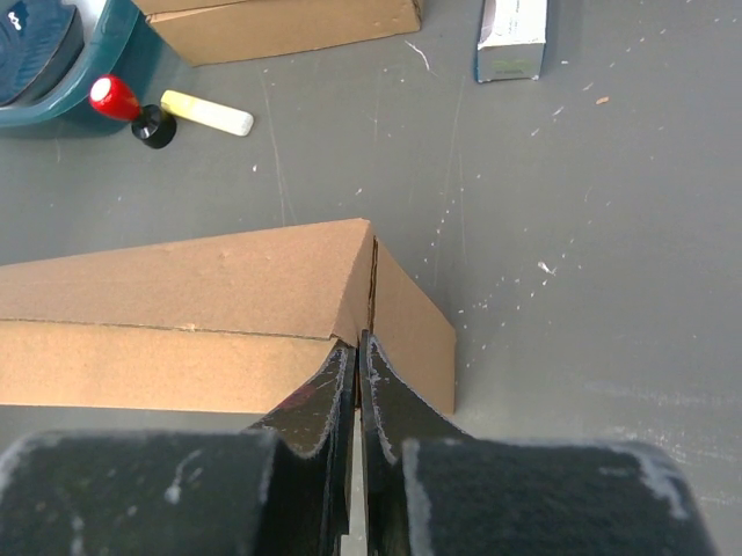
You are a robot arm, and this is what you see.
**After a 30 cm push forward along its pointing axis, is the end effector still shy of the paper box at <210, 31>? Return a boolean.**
True

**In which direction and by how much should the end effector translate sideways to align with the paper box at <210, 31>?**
Left: 15.0 cm.

